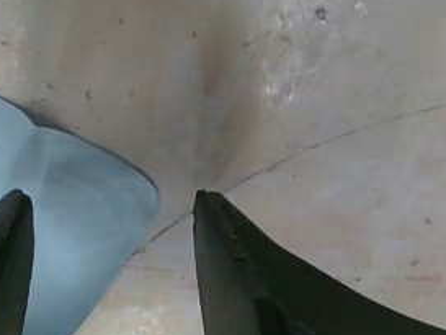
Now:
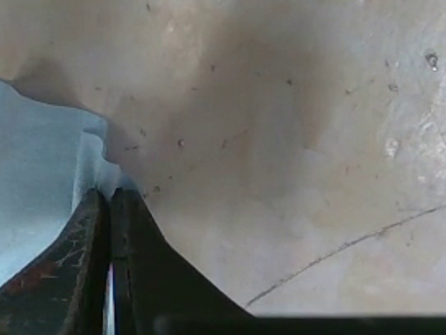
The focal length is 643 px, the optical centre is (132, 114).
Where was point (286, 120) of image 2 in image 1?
[190, 70]
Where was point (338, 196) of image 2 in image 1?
[236, 138]
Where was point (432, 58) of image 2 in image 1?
[321, 12]
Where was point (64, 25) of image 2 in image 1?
out of view
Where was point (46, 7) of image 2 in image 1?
out of view
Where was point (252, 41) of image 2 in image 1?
out of view
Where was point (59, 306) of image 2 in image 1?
on the gripper
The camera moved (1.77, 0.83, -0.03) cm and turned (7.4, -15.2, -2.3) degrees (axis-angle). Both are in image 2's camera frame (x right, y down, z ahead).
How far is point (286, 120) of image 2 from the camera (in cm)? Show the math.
Same point in image 1: (190, 70)
Lens distortion: small
With the camera's turn undone = (190, 70) rotated by (-7.4, 15.2, 2.3) degrees = (371, 160)
Disparity in x = 371 - 286 = 85 px
Pixels from centre = 371 - 132 = 239 px
Depth = (focal length * move right - pixels from centre * move ahead) / disparity = (643 * 1.77 - 239 * (-0.03)) / 85 = (1138.11 - (-7.17)) / 85 = 1145.28 / 85 = 13.5 cm
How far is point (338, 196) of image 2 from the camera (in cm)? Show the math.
Same point in image 1: (236, 138)
Lens distortion: small
With the camera's turn undone = (236, 138) rotated by (-7.4, 15.2, 2.3) degrees = (424, 236)
Disparity in x = 424 - 338 = 86 px
Pixels from centre = 424 - 132 = 292 px
Depth = (focal length * move right - pixels from centre * move ahead) / disparity = (643 * 1.77 - 292 * (-0.03)) / 86 = (1138.11 - (-8.76)) / 86 = 1146.87 / 86 = 13.3 cm
